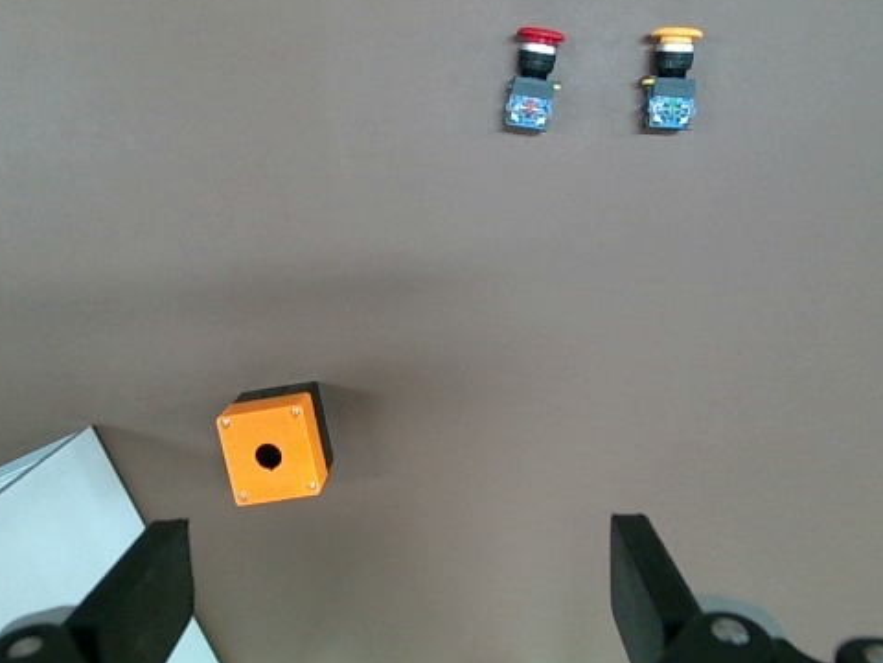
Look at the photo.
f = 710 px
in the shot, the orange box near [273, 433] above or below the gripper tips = above
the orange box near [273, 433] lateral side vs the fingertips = left
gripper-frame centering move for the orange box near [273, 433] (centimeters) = left: 12.5; down: 11.7
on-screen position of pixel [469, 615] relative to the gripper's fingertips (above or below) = below
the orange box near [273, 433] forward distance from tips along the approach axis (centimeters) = 39.5
